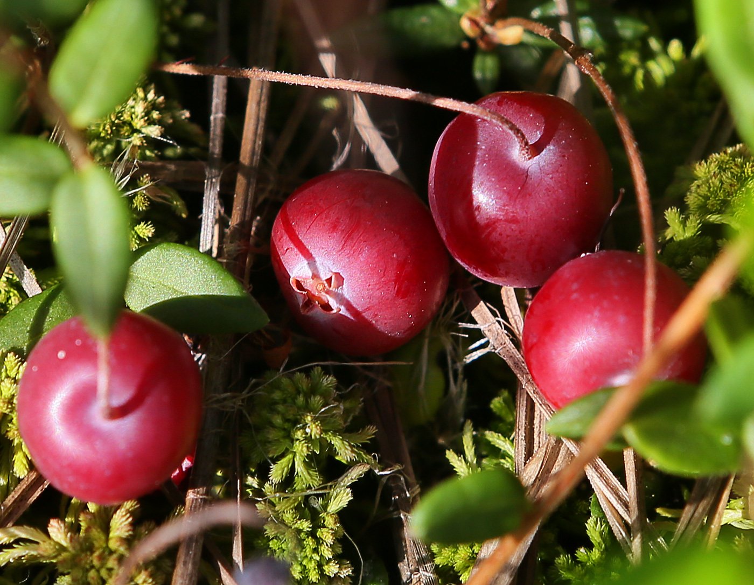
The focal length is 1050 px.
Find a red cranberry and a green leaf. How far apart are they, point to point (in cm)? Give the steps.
Red cranberry: at (519, 190), depth ≈ 6.7 cm
Green leaf: at (92, 245), depth ≈ 5.3 cm
Difference across the image ≈ 2.4 cm
Depth difference = 6.7 - 5.3 = 1.4 cm
Distance = √(difference across the image² + depth difference²) = √(2.4² + 1.4²) = 2.8 cm
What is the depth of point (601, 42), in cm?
8.4
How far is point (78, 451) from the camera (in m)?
0.06
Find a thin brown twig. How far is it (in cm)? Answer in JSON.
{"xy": [354, 88], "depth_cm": 6.6}
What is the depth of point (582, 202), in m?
0.07
